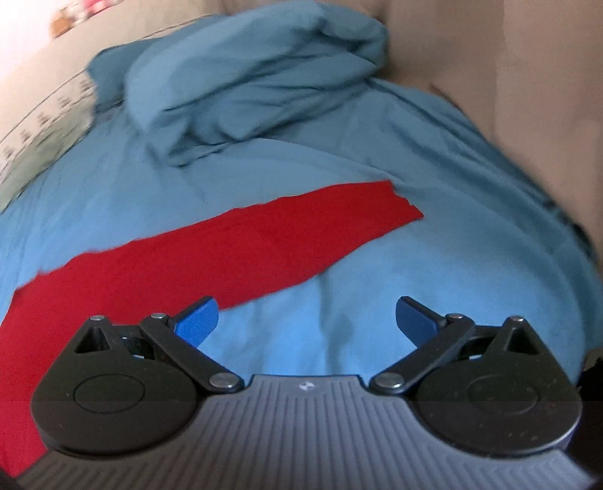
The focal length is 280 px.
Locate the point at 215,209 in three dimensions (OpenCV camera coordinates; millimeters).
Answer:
(-138, -50, 406)

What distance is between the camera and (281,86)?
0.476 metres

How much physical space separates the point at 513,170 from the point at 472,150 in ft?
0.231

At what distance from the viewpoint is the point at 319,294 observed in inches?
11.14

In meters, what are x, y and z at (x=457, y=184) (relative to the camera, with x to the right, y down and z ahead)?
(0.203, -0.078, 0.333)

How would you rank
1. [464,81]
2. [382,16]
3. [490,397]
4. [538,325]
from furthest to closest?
[382,16] → [464,81] → [538,325] → [490,397]

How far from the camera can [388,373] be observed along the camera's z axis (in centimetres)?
6.1

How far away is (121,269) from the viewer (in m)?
0.354

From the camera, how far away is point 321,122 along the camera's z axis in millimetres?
501

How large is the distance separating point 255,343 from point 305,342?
0.052m

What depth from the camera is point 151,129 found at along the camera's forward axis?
0.419 meters

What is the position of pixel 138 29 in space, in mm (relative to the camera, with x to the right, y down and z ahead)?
(-945, -1199, 1014)

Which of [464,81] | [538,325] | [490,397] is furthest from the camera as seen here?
[464,81]

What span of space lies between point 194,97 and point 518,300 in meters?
0.555

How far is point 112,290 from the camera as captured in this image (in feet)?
1.087

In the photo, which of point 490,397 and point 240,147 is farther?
point 240,147

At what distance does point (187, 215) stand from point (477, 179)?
1.393ft

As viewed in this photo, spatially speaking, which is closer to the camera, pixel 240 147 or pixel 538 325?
pixel 538 325

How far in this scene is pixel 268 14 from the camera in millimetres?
411

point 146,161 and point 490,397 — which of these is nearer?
point 490,397

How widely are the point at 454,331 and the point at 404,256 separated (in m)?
0.210

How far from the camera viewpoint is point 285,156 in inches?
17.17

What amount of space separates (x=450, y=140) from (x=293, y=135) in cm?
27.6
